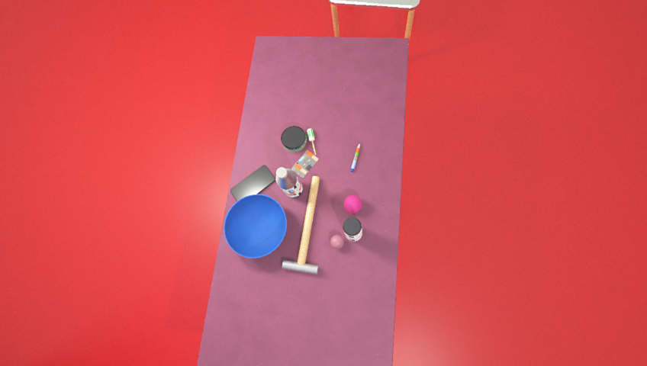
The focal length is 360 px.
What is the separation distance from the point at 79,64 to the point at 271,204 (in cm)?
208.3

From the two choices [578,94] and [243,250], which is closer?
[243,250]

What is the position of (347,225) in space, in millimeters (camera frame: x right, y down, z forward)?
(67, 119, 1011)

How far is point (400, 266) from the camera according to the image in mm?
1805

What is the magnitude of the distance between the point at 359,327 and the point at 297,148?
592 mm

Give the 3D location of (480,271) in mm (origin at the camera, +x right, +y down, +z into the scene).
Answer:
(763, 432, 1755)

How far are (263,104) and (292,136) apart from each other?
0.192m

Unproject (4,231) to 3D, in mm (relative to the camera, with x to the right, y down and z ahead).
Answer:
(-1873, 284, 2116)

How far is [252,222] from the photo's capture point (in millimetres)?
1181

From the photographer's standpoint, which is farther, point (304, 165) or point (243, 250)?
point (304, 165)

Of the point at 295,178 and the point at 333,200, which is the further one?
the point at 333,200

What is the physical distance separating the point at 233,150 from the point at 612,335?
2071mm

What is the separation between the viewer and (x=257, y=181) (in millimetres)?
1213

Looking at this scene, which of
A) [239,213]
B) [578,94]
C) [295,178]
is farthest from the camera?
[578,94]

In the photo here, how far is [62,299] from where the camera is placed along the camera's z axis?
1.962 metres

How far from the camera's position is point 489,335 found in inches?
65.93

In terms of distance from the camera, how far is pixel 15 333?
1.940 meters

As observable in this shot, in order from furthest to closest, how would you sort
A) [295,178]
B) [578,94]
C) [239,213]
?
1. [578,94]
2. [239,213]
3. [295,178]

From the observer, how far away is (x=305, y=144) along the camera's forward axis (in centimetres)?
123.1

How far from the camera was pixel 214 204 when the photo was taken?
2010 mm

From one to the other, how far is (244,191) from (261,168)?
0.095m

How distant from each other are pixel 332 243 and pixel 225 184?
1.113 metres

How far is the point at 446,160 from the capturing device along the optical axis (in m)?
1.925
